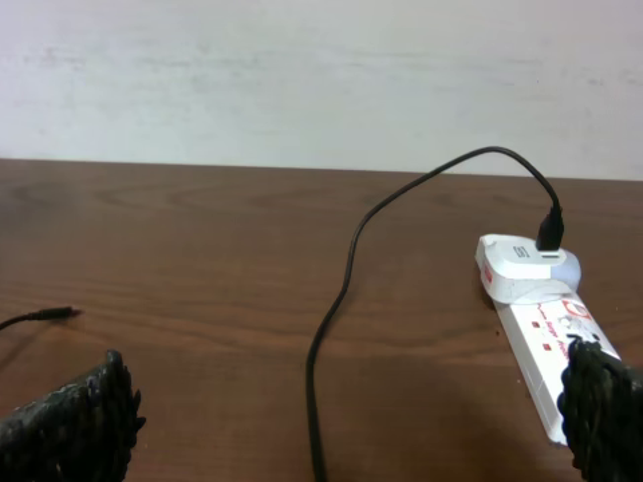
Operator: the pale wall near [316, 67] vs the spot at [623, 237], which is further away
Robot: It's the pale wall near [316, 67].
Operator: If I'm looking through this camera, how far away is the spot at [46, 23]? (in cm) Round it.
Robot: Roughly 56 cm.
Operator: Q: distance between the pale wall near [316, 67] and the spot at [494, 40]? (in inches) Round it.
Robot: Approximately 9 in.
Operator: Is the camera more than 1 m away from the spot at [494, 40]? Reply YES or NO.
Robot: NO
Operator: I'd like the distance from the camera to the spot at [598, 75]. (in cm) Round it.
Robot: The camera is 53 cm from the spot at [598, 75].
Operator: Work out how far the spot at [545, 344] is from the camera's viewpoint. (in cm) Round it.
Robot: Looks like 30 cm.
